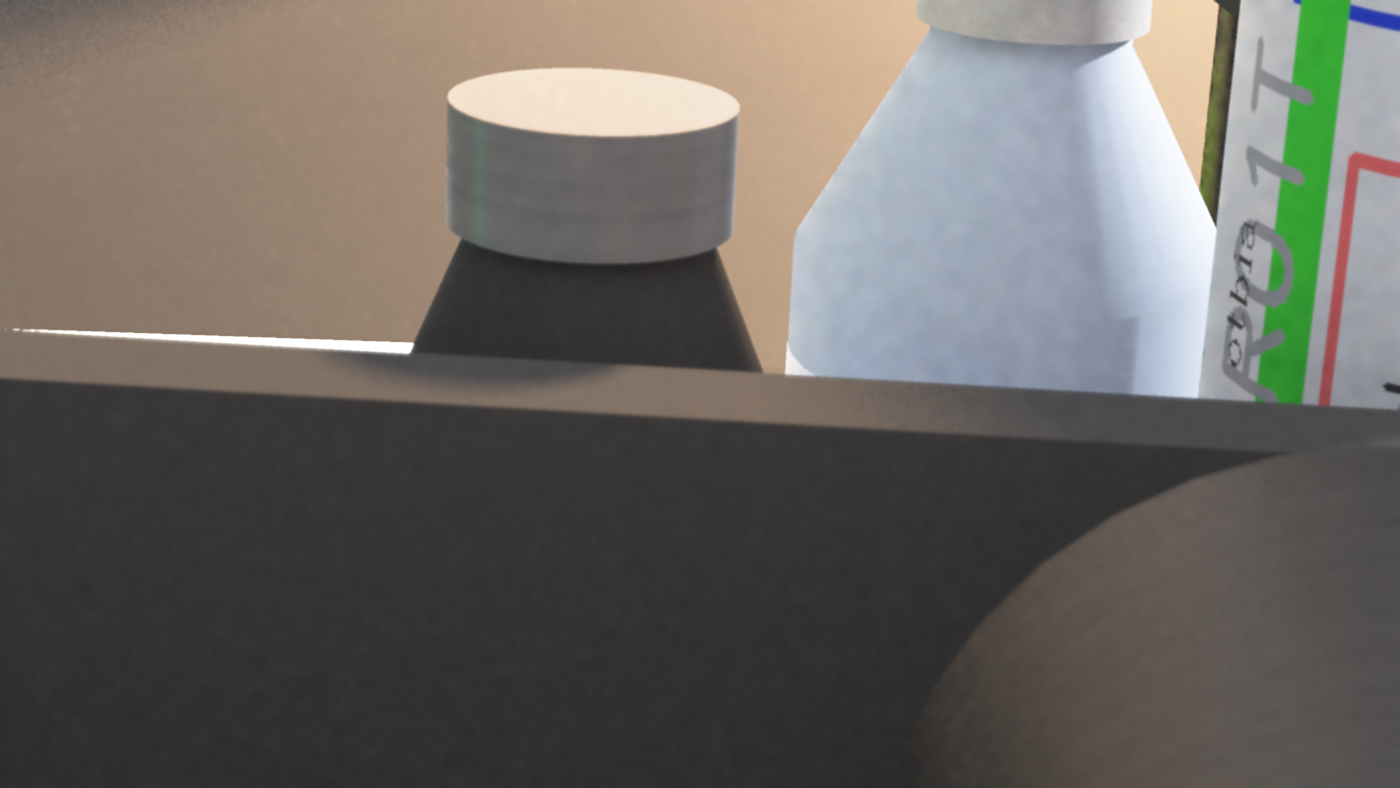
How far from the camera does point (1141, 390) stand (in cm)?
35.5

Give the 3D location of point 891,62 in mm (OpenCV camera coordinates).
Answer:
(64, -112, 956)

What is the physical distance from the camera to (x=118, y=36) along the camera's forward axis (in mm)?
939

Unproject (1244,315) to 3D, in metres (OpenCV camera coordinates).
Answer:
(0.060, -0.009, 0.315)

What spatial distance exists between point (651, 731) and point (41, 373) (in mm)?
63

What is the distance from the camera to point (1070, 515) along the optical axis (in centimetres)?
24.7

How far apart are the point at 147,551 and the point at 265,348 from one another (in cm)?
2.1

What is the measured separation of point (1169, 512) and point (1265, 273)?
0.393 feet

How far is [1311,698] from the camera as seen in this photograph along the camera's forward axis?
17.0cm

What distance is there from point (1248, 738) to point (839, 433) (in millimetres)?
81

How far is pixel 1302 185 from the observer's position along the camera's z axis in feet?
0.99

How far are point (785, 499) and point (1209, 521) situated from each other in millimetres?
62

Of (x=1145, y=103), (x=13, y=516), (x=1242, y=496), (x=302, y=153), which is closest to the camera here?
(x=1242, y=496)

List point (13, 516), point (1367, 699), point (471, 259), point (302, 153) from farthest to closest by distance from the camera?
point (302, 153), point (471, 259), point (13, 516), point (1367, 699)

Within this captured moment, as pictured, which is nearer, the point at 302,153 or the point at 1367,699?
the point at 1367,699

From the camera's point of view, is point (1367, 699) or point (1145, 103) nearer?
point (1367, 699)

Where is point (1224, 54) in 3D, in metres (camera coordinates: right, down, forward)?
(0.087, -0.056, 0.471)

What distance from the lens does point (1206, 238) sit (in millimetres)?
363

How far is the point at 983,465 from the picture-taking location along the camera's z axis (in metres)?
0.25

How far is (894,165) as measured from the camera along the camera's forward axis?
14.11 inches

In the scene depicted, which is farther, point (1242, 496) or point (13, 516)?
point (13, 516)

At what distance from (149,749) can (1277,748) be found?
125 mm

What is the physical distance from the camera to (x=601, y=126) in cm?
28.1
